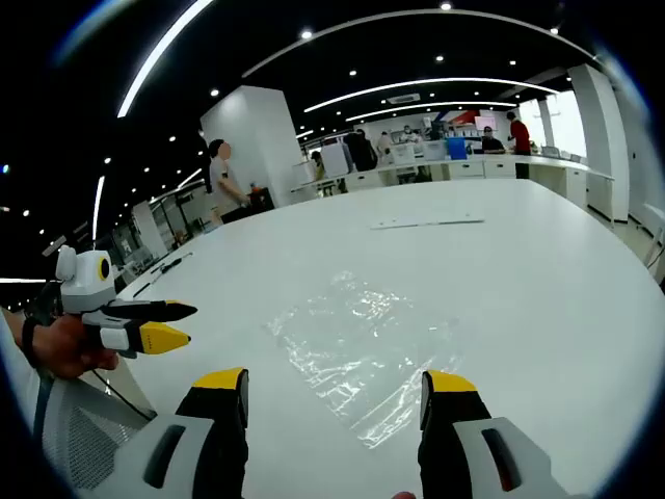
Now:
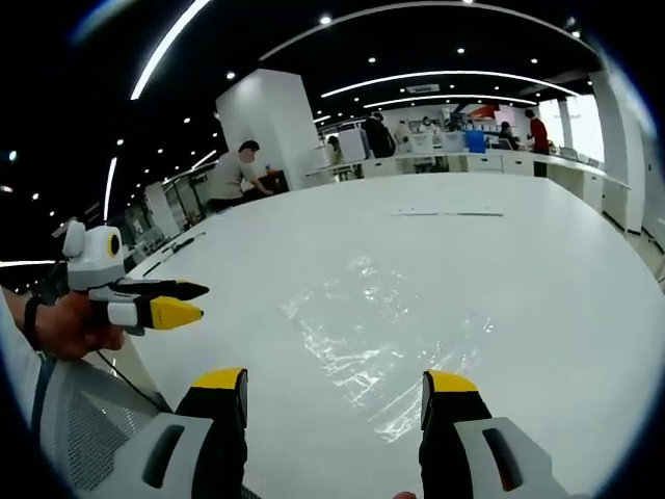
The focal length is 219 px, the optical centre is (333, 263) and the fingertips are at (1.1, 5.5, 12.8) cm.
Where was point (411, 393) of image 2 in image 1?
[391, 401]
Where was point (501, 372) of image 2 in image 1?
[484, 376]
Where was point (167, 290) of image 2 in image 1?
[157, 313]
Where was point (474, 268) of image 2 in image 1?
[455, 276]
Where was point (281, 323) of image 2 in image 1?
[266, 340]
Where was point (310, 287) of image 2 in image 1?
[294, 305]
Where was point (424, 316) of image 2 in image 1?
[405, 326]
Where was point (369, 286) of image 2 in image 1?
[351, 300]
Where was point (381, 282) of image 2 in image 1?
[363, 295]
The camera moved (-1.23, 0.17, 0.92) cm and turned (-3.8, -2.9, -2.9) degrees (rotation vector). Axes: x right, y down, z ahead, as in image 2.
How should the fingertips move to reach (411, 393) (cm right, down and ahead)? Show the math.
Match in image 1: (391, 401)
Lens distortion: too large to triangulate
Depth by eye ≈ 15.7 cm
Right of the camera ≈ 6.8 cm
Down from the camera ≈ 11.3 cm
Offset = (right, down, depth) - fingertips = (6.8, 11.3, 15.7) - (1.1, 5.5, 12.8) = (5.7, 5.8, 2.9) cm
Would closing now pinch that exact spot? no
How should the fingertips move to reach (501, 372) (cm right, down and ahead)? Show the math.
Match in image 1: (484, 376)
Lens distortion: too large to triangulate
Depth by eye ≈ 13.7 cm
Right of the camera ≈ 15.3 cm
Down from the camera ≈ 10.0 cm
Offset = (right, down, depth) - fingertips = (15.3, 10.0, 13.7) - (1.1, 5.5, 12.8) = (14.2, 4.5, 0.9) cm
Would closing now pinch that exact spot? no
